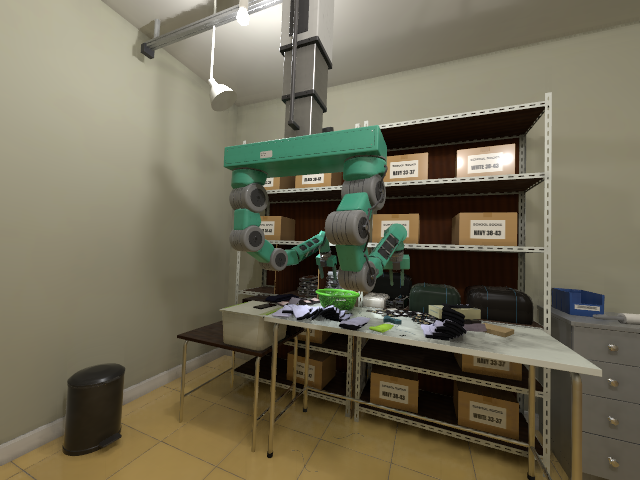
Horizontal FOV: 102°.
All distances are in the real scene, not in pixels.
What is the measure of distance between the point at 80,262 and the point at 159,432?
1.107m

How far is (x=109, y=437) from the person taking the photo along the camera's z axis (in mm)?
1417

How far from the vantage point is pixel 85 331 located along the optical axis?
62.09 inches

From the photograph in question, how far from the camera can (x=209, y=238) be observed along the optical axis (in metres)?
2.459

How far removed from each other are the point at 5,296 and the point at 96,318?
1.436ft

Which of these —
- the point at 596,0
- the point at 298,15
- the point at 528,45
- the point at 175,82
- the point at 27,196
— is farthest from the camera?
the point at 175,82

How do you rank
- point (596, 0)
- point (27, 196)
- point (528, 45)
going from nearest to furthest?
point (27, 196), point (596, 0), point (528, 45)

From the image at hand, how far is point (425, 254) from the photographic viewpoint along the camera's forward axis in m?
1.976

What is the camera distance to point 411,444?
1514 mm

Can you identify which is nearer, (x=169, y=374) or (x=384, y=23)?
(x=384, y=23)

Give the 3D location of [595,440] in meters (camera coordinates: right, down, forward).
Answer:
(1.336, 0.972, 1.263)

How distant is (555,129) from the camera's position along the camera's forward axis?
1737mm

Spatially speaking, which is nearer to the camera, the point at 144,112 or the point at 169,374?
the point at 144,112

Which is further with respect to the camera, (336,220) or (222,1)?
(222,1)

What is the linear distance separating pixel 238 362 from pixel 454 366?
1.884m

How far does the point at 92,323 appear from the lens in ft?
5.280

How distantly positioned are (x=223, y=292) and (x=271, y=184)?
4.110 ft

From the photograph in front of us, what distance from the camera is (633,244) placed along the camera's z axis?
1.566m

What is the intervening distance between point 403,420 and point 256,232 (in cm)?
147.8

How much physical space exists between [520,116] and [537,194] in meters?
0.549

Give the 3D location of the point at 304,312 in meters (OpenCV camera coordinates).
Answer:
(-0.083, 0.390, 1.401)

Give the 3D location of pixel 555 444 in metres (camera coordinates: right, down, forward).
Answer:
(1.323, 1.149, 1.463)

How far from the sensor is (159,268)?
2005 mm
